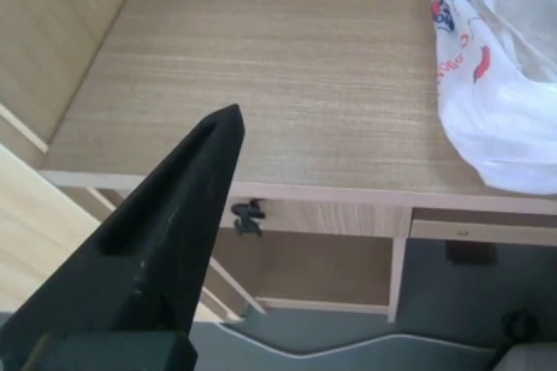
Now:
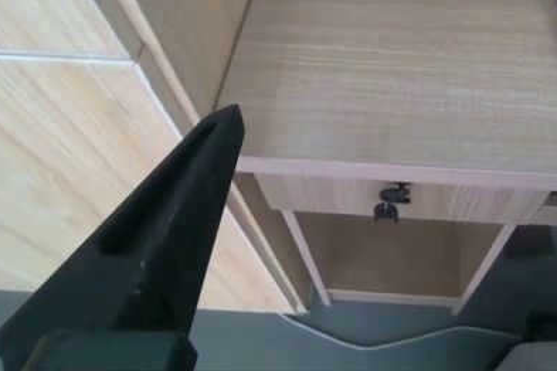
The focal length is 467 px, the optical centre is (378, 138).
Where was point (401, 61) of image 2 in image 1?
[260, 73]
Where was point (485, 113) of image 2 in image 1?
[335, 127]
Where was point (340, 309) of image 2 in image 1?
[276, 317]
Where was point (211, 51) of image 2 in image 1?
[53, 64]
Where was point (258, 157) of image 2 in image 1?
[93, 173]
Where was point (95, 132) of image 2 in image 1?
out of view
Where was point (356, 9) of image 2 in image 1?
[225, 18]
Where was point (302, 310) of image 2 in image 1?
[235, 319]
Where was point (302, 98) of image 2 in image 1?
[151, 111]
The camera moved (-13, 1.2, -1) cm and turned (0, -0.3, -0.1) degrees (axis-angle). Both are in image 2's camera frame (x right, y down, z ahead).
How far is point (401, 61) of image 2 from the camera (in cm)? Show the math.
Match in image 1: (260, 73)
Lens distortion: small
Without the rotation = (260, 73) rotated by (0, 0.3, 0.1) degrees = (263, 73)
Shift in x = 263 − 401 = -138 px
Pixels from centre = 263 − 378 = -115 px
Depth = (focal length × move right − pixels from centre × move ahead) / shift = (467 × (-13) − (-115) × (-1)) / (-138) = (-6071 − 115) / (-138) = -6186 / (-138) = 44.8 cm
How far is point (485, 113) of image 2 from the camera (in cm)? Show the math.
Match in image 1: (335, 127)
Lens distortion: small
Without the rotation = (335, 127) rotated by (0, 0.3, 0.1) degrees = (337, 127)
Shift in x = 337 − 485 = -148 px
Pixels from centre = 337 − 378 = -41 px
Depth = (focal length × move right − pixels from centre × move ahead) / shift = (467 × (-13) − (-41) × (-1)) / (-148) = (-6071 − 41) / (-148) = -6112 / (-148) = 41.3 cm
